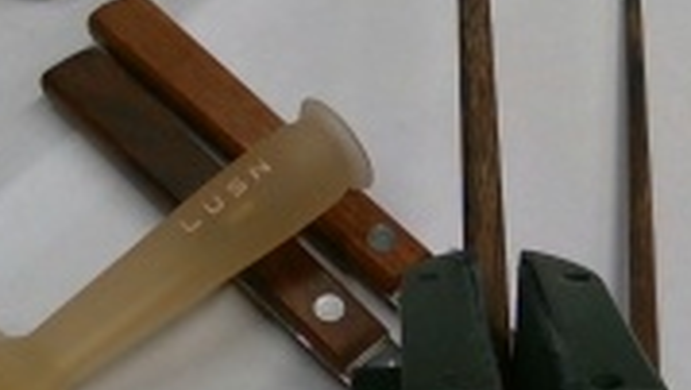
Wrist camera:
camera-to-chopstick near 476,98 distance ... 12.7 centimetres
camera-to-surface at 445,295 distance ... 9.3 centimetres
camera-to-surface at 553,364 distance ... 8.0 centimetres
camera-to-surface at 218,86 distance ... 18.8 centimetres
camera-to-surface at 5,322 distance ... 16.4 centimetres
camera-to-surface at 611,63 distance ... 22.1 centimetres
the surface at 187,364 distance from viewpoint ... 15.9 centimetres
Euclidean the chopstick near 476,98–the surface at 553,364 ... 5.7 centimetres
